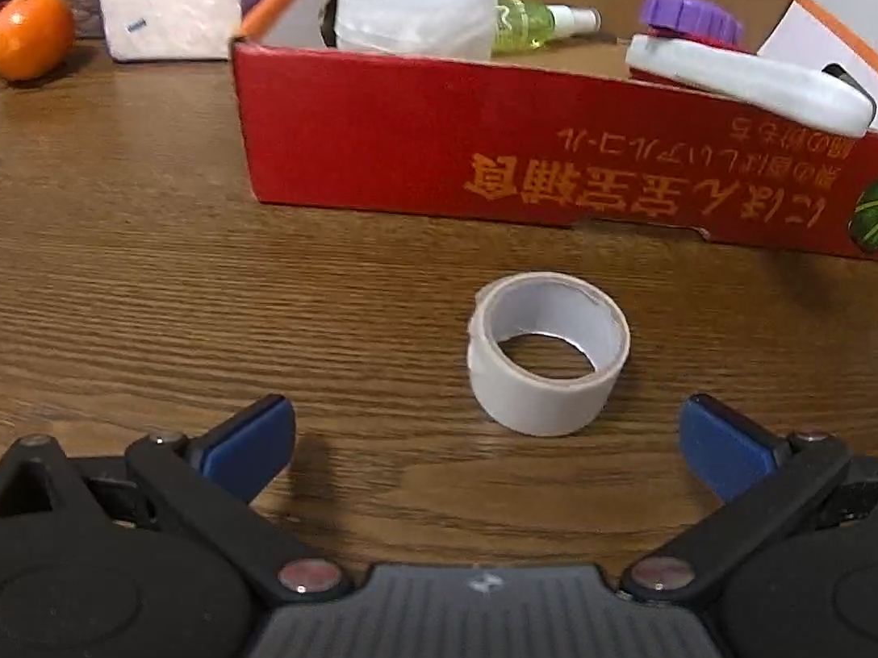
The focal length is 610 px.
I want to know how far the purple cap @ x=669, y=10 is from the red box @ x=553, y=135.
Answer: 12.0 centimeters
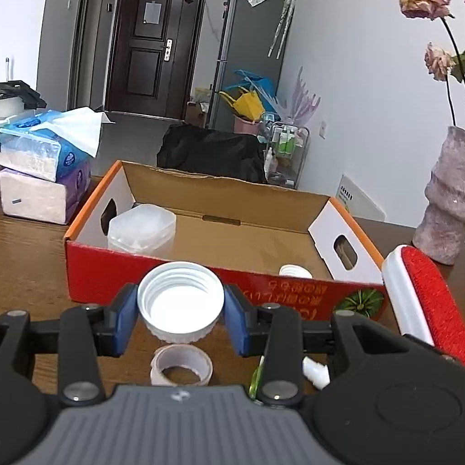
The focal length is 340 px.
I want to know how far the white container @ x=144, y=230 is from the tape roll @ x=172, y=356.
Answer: 11.2 centimeters
